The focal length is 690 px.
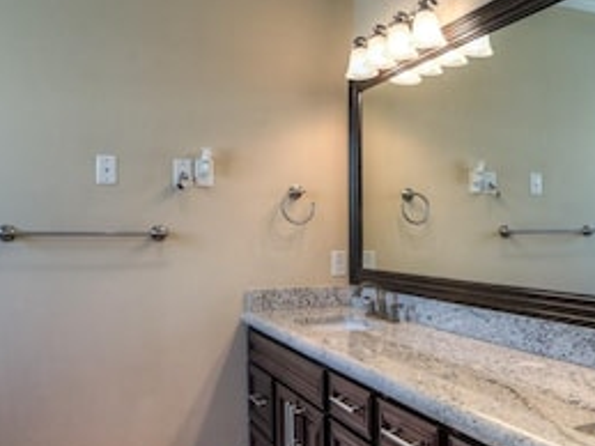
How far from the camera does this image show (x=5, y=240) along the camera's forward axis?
9.41 ft

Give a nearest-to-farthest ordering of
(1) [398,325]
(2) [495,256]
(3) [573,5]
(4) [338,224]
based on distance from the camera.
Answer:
(3) [573,5]
(2) [495,256]
(1) [398,325]
(4) [338,224]

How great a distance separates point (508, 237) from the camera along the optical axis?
7.19ft

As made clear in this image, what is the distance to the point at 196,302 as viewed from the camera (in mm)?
3081

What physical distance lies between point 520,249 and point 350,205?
4.10 ft

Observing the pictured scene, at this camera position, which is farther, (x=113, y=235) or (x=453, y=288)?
(x=113, y=235)

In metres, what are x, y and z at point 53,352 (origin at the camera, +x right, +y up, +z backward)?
(-0.94, -0.52, -2.92)

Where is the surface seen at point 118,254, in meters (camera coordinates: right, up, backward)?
(-0.72, -0.13, -2.99)

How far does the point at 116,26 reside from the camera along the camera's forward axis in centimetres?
301

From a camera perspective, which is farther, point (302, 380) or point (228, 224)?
point (228, 224)

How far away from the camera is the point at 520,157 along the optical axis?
2159 mm

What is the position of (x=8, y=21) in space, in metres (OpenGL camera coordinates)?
(-1.09, 0.78, -2.90)

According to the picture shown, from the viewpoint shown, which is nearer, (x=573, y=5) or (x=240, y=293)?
(x=573, y=5)

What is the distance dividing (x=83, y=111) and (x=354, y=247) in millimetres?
1287

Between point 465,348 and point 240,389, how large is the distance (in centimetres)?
133

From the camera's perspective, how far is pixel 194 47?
309 cm

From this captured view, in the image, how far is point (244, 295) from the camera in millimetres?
3142

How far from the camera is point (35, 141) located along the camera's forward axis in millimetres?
2915

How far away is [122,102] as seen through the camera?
3001mm

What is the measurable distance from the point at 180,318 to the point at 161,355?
0.17 meters

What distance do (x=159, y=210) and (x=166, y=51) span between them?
0.67 m

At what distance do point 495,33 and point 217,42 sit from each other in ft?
4.43

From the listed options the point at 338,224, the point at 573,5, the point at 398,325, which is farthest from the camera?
the point at 338,224
